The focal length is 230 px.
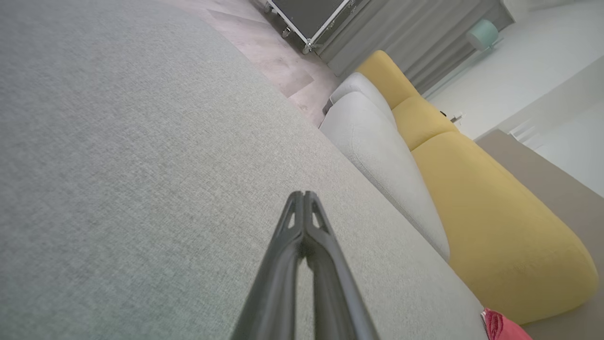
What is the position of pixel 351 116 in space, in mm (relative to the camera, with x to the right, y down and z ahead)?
(205, -265, 960)

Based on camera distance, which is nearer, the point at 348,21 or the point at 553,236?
the point at 553,236

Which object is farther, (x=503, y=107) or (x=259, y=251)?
(x=503, y=107)

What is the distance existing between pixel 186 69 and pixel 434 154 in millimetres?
1484

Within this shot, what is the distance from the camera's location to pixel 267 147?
254 mm

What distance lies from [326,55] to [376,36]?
2.337 feet

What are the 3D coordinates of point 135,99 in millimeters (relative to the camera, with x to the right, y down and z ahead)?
(-128, -62, 174)

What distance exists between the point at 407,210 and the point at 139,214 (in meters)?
0.692

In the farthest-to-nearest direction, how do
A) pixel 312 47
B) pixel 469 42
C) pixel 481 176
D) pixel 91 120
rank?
pixel 469 42, pixel 312 47, pixel 481 176, pixel 91 120

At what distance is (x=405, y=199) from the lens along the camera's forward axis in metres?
0.697

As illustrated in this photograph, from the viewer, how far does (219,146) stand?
0.206 meters

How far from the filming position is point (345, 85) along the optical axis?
1.760m

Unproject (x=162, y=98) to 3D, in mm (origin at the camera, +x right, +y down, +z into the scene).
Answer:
(-118, -69, 192)

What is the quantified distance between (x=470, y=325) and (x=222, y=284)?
1.470 feet

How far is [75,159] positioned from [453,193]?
4.056ft

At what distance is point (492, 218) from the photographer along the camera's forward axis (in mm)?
811

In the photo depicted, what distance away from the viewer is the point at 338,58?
3.287m

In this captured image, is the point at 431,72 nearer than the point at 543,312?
No

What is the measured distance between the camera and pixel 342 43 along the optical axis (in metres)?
3.186

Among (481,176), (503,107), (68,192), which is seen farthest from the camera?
(503,107)

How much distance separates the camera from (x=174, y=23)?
0.956 ft

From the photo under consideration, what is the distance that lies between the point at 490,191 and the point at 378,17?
3003mm

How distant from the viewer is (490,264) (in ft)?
2.339
